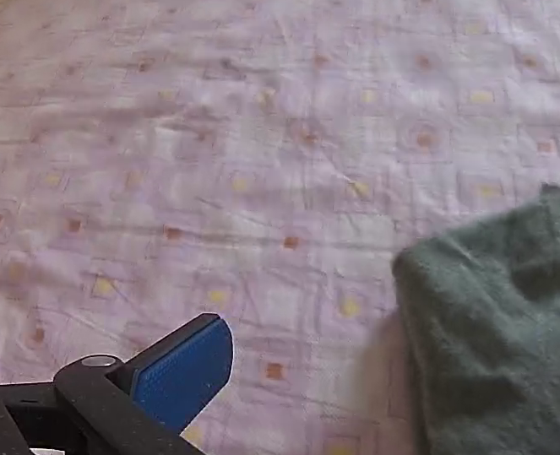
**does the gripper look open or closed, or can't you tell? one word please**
unclear

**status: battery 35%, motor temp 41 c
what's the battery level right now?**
35%

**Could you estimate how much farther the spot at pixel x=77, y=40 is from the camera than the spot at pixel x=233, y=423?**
~10.5 inches

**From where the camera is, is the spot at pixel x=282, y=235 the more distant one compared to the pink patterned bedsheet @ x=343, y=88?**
No

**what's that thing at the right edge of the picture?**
a folded grey-green cloth

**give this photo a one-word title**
fabric

